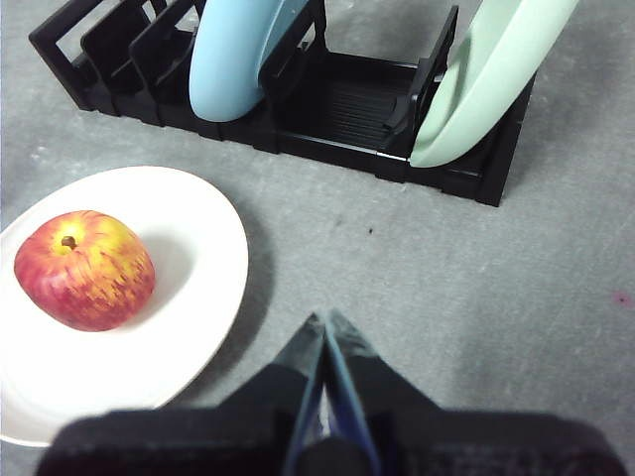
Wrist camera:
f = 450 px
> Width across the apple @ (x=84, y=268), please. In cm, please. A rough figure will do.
8 centimeters
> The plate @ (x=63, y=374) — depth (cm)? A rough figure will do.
29 centimeters
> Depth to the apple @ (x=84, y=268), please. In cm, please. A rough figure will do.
25 centimeters
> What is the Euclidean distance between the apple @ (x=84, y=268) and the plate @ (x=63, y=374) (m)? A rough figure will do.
0.08 meters
